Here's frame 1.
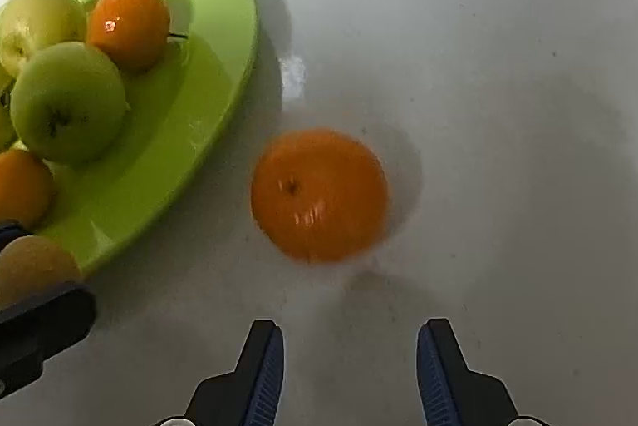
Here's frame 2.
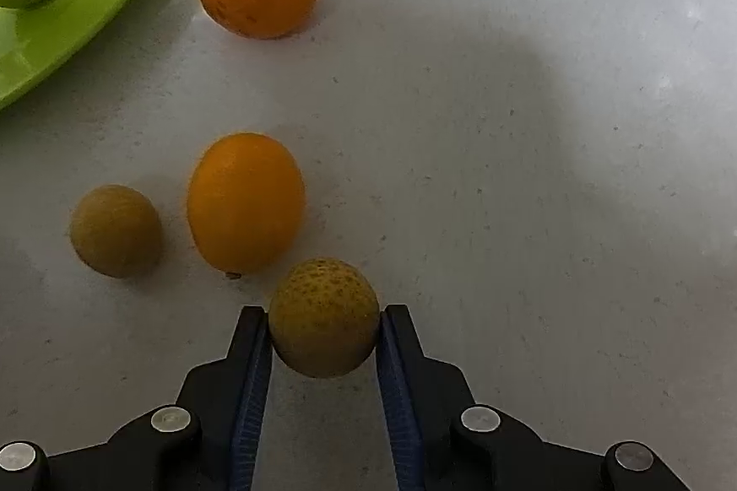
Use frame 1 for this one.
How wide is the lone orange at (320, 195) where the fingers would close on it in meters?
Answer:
0.042 m
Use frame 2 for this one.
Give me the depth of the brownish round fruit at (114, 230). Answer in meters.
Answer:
0.135 m
